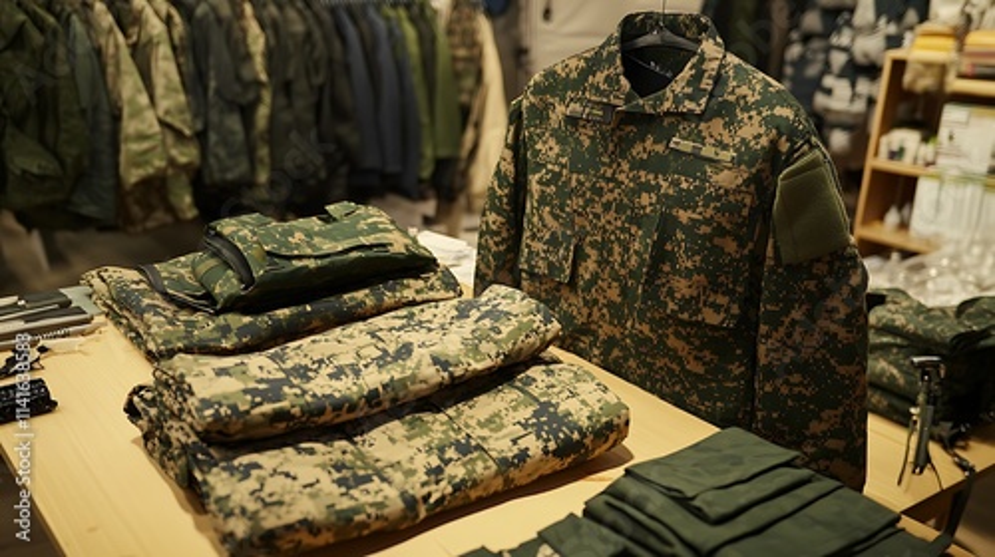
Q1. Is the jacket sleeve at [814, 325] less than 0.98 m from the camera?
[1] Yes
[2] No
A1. [2]

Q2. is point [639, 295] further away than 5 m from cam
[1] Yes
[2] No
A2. [2]

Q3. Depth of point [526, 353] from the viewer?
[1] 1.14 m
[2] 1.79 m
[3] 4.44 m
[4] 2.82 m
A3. [2]

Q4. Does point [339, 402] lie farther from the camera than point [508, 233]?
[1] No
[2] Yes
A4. [1]

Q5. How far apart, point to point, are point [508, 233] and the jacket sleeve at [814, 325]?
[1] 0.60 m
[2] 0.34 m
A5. [1]

